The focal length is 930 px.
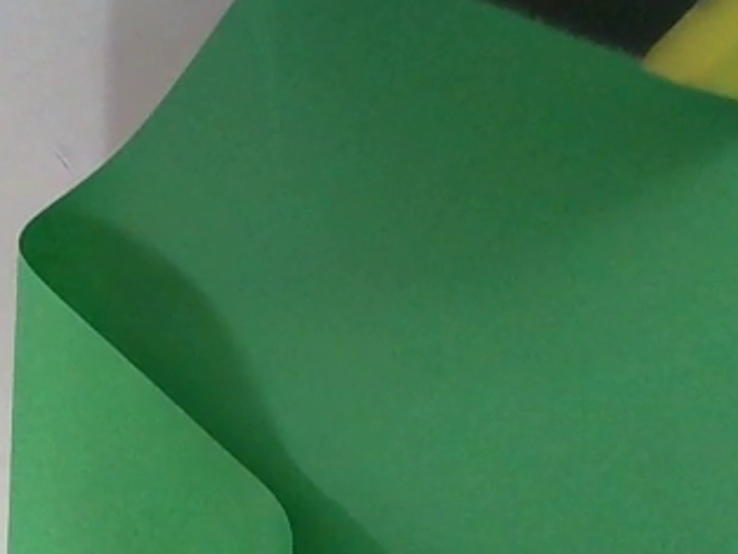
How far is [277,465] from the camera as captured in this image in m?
0.108

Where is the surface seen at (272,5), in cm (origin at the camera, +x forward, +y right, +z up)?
(12.9, -1.3, 3.7)

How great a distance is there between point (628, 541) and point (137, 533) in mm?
59

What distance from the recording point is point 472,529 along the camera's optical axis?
0.321 ft

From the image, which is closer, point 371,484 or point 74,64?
point 371,484

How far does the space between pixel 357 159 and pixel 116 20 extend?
0.163 ft

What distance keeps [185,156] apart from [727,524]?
81 millimetres

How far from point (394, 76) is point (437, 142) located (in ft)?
0.037

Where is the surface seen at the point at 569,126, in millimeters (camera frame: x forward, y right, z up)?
(108, 22, 16)

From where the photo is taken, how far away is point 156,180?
128 millimetres

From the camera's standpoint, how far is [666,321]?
0.097 meters

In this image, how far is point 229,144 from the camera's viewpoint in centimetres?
12.5

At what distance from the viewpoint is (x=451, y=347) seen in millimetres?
105

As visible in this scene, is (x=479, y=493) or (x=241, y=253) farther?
(x=241, y=253)

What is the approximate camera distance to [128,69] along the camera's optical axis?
0.448ft

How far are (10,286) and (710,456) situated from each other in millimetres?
97

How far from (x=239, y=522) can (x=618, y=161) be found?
59mm

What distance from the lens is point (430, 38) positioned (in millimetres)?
118

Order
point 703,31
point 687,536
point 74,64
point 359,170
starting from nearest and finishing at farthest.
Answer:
point 703,31, point 687,536, point 359,170, point 74,64

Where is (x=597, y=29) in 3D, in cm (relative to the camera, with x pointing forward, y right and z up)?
(6.4, 1.5, 1.6)

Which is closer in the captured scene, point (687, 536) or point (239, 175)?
point (687, 536)

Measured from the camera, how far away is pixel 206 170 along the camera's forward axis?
125 mm

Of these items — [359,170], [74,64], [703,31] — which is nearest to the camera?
[703,31]
